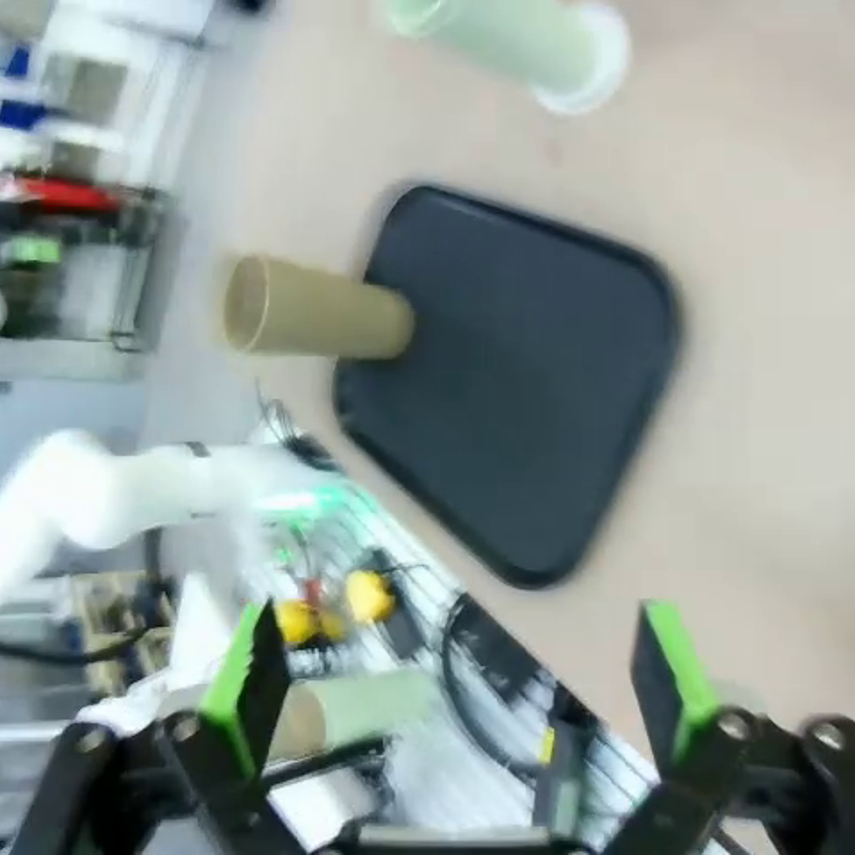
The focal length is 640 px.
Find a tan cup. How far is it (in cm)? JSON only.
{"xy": [316, 305], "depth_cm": 50.1}
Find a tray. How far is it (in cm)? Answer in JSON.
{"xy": [522, 373], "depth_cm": 48.8}
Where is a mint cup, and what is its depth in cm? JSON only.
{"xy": [512, 36], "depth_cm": 35.9}
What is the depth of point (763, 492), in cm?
35.4
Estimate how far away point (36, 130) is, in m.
2.861
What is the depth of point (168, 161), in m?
3.510
